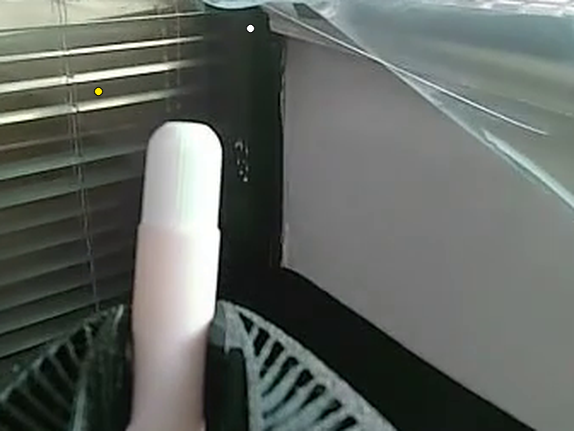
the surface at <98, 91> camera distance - 65.2 centimeters
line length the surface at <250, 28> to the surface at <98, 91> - 16.4 centimeters
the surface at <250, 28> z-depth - 72.7 centimeters
